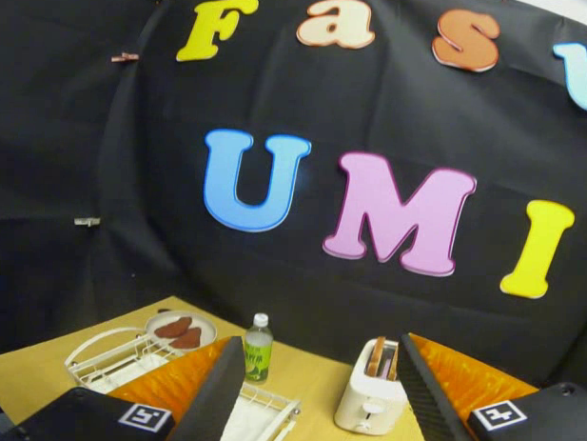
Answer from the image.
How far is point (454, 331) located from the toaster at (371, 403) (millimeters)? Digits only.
421
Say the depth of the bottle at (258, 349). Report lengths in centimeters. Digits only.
57.8
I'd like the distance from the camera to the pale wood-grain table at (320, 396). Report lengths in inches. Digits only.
23.0
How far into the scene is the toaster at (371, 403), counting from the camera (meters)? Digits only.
0.426
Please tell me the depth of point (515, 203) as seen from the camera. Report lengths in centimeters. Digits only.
64.5
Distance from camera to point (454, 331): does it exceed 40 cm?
Yes
